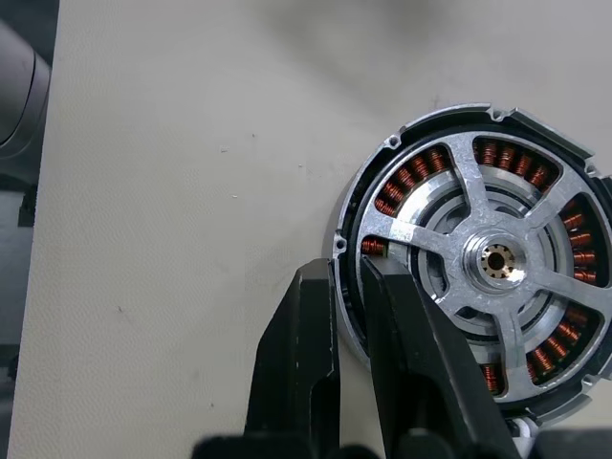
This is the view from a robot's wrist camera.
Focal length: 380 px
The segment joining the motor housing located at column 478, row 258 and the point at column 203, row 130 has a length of 0.088 m.
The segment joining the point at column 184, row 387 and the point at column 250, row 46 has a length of 0.106 m.
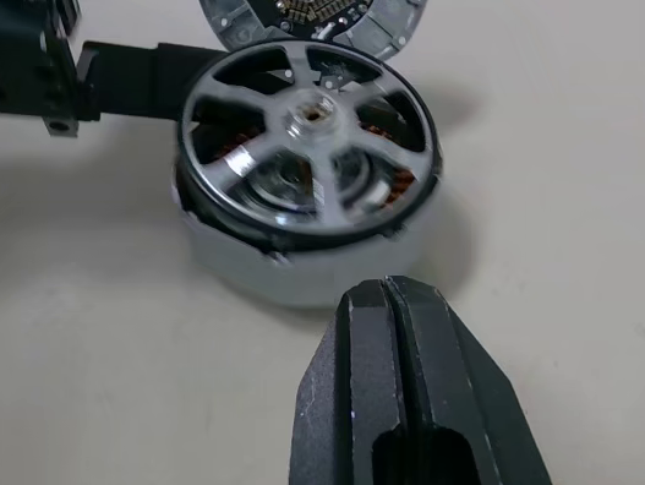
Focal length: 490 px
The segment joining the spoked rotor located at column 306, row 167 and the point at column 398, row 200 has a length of 0.029 m.
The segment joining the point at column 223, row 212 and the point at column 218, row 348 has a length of 0.049 m.
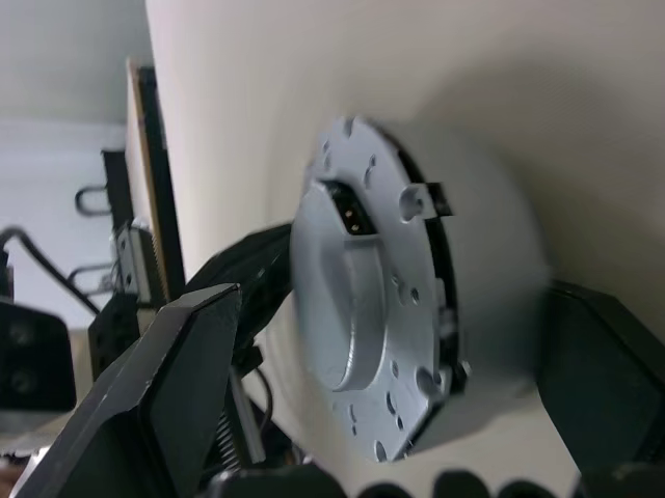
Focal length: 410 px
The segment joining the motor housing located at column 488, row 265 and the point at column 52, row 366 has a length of 0.160 m.
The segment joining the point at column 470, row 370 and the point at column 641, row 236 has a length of 0.043 m.
